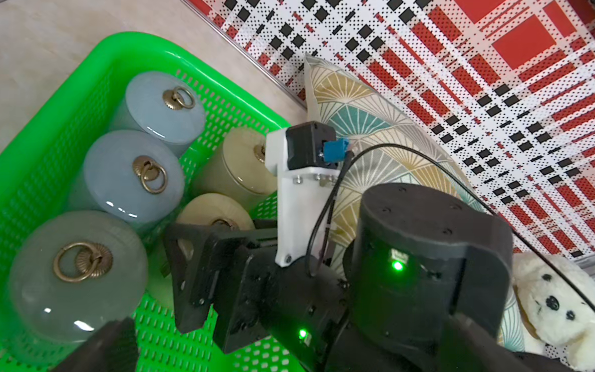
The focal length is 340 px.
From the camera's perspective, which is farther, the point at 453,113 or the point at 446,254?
the point at 453,113

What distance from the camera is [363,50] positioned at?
0.622 meters

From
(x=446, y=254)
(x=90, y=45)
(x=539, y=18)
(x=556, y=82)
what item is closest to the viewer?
(x=446, y=254)

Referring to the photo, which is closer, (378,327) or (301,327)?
(378,327)

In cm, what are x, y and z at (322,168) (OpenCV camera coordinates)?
(1.6, -1.2, 23.0)

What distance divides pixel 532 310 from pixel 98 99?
2.152 ft

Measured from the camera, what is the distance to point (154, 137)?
0.292 meters

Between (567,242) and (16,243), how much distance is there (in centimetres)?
106.8

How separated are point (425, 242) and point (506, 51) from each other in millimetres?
589

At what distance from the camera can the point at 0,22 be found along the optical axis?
332 millimetres

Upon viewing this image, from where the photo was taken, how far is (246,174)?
0.348 meters

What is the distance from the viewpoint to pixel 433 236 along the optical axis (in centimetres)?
14.3

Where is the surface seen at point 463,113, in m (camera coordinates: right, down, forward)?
(0.334, -0.140, 0.680)

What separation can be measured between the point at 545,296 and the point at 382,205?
529 millimetres

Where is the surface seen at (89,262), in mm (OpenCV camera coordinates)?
(-132, 44, 212)

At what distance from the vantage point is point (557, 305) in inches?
21.15

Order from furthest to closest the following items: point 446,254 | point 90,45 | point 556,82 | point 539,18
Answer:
1. point 556,82
2. point 539,18
3. point 90,45
4. point 446,254

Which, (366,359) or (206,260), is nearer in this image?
(366,359)

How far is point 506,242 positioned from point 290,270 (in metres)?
0.124

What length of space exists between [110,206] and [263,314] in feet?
0.437

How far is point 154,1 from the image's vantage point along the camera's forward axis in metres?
0.509

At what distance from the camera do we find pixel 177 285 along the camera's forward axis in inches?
9.34

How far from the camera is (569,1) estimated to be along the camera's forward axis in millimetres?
506
